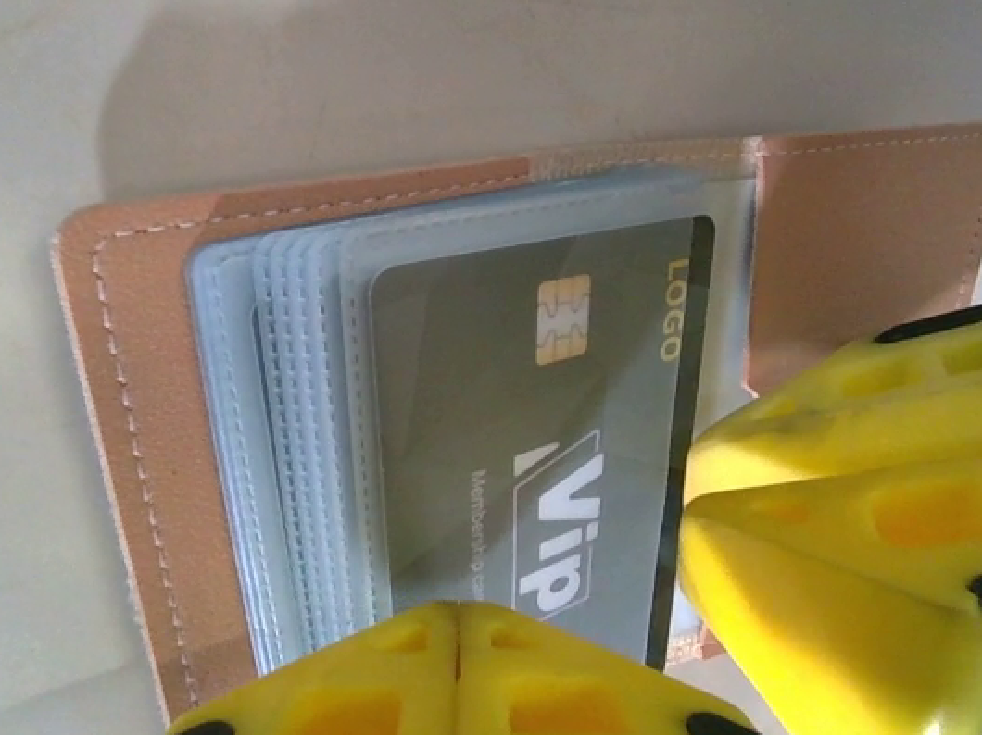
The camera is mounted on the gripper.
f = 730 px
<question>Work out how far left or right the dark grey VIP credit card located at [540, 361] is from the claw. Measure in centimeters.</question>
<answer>1.0 cm to the right</answer>
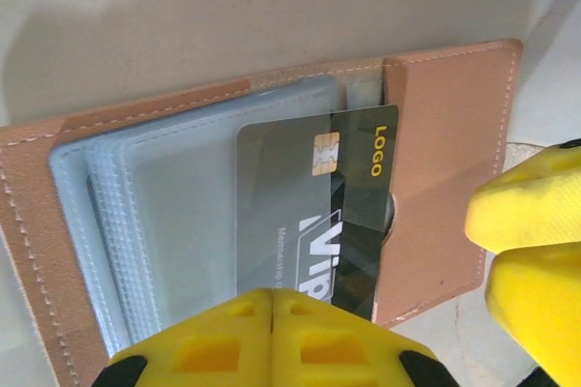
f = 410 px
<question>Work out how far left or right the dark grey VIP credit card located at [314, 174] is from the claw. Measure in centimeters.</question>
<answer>1.1 cm to the right</answer>
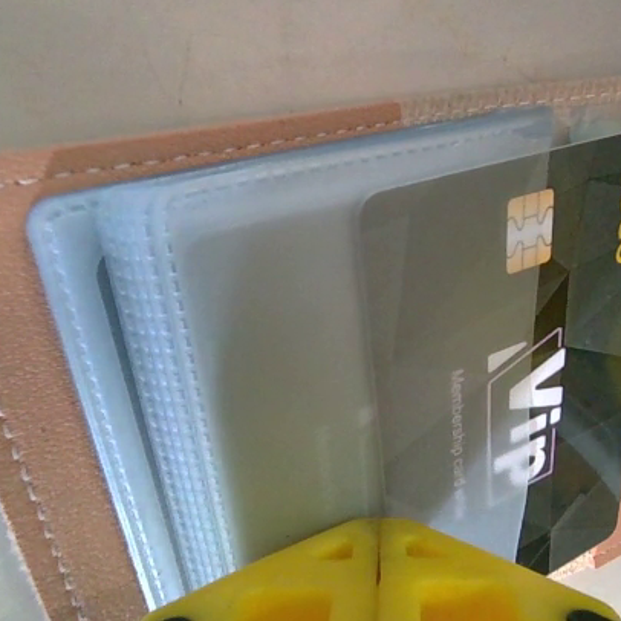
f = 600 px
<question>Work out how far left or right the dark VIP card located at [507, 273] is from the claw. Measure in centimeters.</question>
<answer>1.7 cm to the right</answer>
